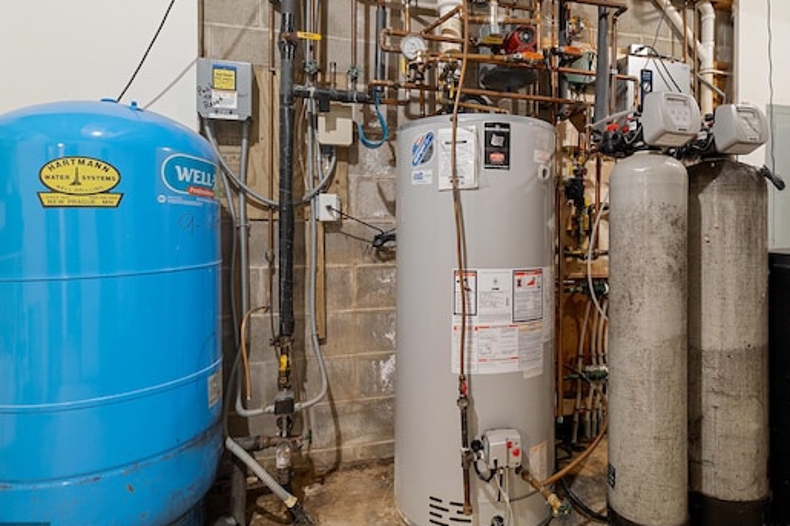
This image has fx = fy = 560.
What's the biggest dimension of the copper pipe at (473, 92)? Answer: 2.2 ft.
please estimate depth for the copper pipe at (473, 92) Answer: 5.5 ft.
